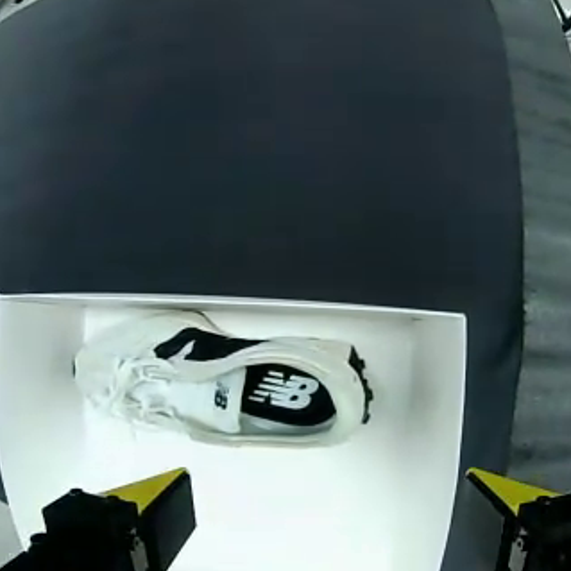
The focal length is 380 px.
I'd like the distance from the camera to the white shoebox. Measure in inches.
14.4
How wide does the hand have to open to take the shoe at (163, 369) in inches?
3.5
Checking: how far is the shoe at (163, 369) from my camera right now in inches?
11.3
